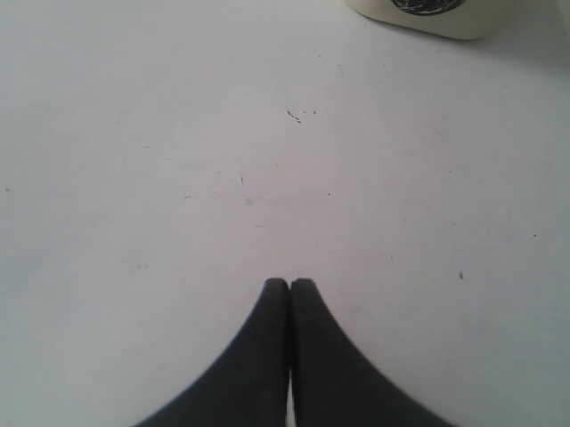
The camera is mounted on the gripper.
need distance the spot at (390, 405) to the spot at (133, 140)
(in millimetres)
They're about 246 millimetres apart.
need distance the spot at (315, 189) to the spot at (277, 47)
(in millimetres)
They're about 145 millimetres apart.
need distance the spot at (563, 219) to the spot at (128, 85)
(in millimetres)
They're about 306 millimetres apart.
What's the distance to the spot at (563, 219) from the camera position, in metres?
About 0.294 metres from the camera.
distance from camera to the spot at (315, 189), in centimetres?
The camera is 27.4 centimetres from the spot at (315, 189).
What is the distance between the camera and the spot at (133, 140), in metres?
About 0.275 metres from the camera.
